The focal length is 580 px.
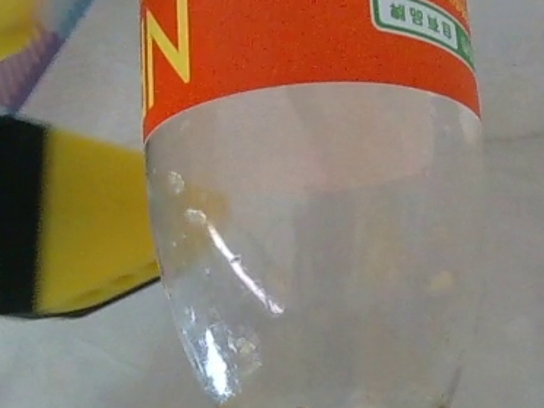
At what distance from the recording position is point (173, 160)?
0.09 metres

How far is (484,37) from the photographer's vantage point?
0.879ft

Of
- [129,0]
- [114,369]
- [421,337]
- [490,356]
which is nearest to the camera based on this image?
[421,337]

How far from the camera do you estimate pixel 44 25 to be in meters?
0.60

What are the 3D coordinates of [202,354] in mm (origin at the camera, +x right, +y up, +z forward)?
(-10, -22, 86)

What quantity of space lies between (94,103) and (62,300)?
0.33 m

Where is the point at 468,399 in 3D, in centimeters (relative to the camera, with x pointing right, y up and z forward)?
(7.4, -7.4, 20.5)

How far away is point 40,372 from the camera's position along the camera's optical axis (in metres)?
0.38

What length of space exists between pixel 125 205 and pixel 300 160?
0.11m

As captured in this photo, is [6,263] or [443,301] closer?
[443,301]

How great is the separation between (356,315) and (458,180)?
0.083 feet

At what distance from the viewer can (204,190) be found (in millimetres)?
83

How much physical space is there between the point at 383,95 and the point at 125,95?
39.4 centimetres

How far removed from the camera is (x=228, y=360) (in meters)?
0.08

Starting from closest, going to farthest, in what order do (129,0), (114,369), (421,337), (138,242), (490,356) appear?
(421,337) < (138,242) < (490,356) < (114,369) < (129,0)

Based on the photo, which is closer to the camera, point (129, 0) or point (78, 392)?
point (78, 392)

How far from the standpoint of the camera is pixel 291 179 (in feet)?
0.25

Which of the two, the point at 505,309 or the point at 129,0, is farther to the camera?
the point at 129,0

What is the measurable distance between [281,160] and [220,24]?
0.070 ft

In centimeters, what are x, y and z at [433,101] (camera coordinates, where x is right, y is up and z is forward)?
(2.3, 1.5, 8.1)

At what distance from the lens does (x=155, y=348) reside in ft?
1.05

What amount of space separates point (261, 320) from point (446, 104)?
1.61 inches

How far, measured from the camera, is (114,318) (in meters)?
0.35
